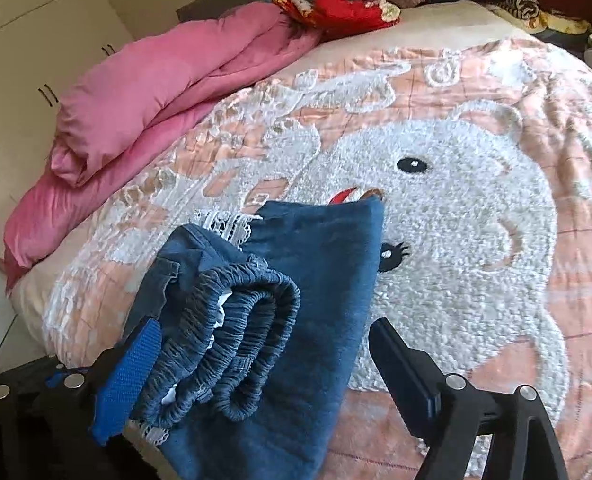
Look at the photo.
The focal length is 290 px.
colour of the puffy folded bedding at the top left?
Bright pink
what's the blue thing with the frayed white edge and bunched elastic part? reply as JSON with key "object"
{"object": "denim garment"}
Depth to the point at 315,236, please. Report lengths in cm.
21.0
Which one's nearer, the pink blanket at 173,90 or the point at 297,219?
point at 297,219
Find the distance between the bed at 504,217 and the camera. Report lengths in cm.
17.4
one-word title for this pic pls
Laundry
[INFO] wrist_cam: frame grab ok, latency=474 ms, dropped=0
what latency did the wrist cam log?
The wrist cam logged a latency of 474 ms.
